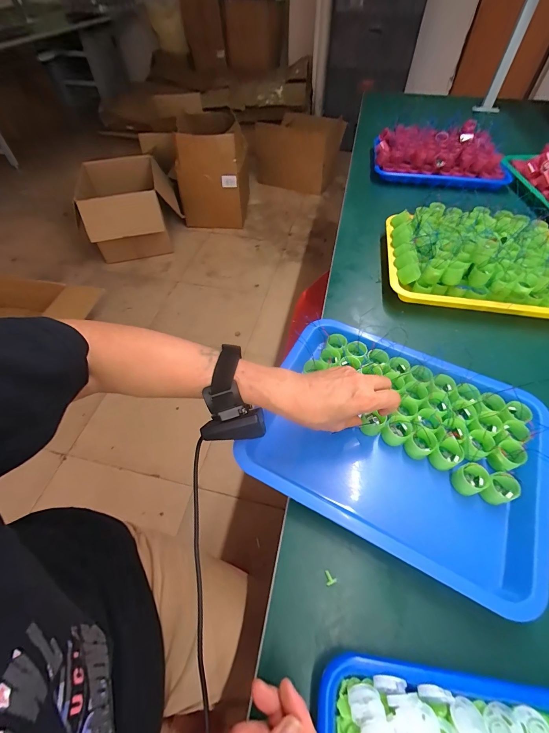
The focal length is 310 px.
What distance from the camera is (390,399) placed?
1.093 feet

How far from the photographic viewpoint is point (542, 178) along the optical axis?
0.727 metres

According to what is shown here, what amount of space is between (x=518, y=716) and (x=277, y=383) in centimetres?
32.9

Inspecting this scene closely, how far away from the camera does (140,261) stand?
71.51 inches

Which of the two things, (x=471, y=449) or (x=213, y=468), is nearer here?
(x=471, y=449)

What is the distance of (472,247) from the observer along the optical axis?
0.537 metres

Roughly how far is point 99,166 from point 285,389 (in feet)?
6.997

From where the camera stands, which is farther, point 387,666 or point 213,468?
point 213,468

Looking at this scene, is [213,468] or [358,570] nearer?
[358,570]

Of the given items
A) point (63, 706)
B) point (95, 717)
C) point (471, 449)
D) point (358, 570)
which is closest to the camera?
point (63, 706)

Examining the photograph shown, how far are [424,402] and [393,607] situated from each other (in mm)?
228

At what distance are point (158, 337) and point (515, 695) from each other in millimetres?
432

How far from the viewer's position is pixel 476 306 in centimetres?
51.7

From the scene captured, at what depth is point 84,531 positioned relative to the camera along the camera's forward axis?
1.279ft

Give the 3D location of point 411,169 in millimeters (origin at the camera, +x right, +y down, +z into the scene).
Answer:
(341, -490, 781)

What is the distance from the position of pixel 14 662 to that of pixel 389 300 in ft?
1.933

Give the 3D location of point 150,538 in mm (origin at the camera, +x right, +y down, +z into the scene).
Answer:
(-185, 258, 469)

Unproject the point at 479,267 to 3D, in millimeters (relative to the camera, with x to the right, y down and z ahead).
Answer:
(330, -158, 502)

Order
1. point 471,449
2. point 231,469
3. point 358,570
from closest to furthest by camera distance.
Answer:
1. point 358,570
2. point 471,449
3. point 231,469

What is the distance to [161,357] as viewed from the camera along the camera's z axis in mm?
310

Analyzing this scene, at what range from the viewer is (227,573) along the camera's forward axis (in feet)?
1.474

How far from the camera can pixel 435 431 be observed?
38.0 cm

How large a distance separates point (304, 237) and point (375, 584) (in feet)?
6.037
